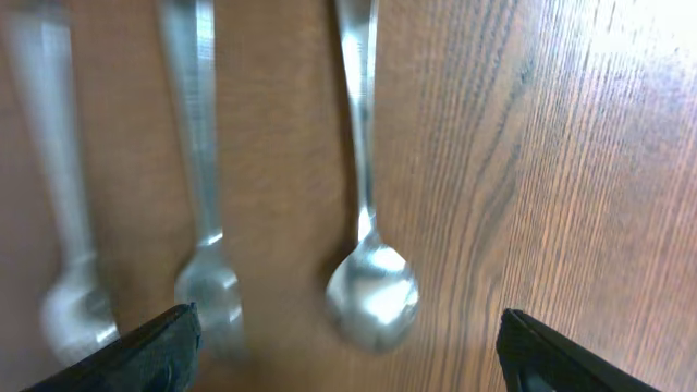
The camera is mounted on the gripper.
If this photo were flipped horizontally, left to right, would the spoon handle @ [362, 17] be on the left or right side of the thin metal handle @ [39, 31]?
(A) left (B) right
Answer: (A)
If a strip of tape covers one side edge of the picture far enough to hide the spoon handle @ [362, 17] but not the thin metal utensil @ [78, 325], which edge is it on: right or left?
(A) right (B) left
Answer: (A)
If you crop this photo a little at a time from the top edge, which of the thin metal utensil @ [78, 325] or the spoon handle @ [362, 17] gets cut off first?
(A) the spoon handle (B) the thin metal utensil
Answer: (A)
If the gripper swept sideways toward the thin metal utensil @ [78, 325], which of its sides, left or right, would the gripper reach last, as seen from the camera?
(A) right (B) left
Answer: (B)
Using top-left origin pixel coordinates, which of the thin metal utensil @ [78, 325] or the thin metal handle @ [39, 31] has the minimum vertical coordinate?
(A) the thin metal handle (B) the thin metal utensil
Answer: (A)
